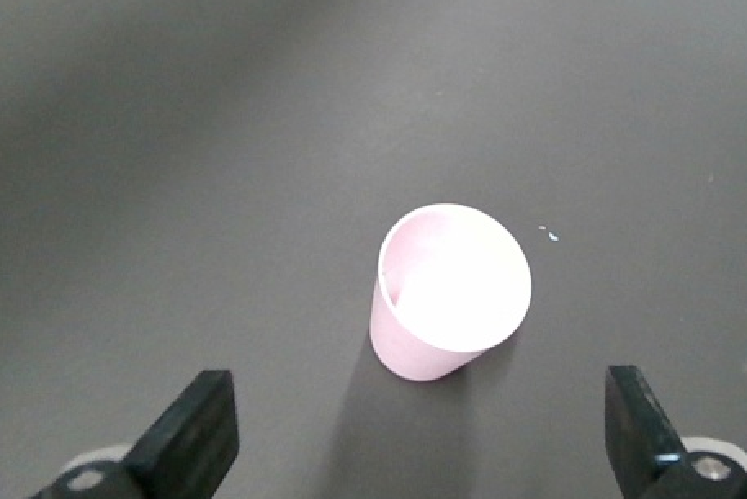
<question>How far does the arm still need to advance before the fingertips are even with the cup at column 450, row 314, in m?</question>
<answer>about 0.206 m</answer>
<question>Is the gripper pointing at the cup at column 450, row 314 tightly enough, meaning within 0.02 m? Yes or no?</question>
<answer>no</answer>
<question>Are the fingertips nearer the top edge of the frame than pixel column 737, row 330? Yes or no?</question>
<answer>no</answer>
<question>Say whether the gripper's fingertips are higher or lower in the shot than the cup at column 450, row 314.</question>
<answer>lower</answer>
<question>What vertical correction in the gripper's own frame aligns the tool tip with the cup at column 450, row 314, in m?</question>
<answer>down: 0.041 m</answer>
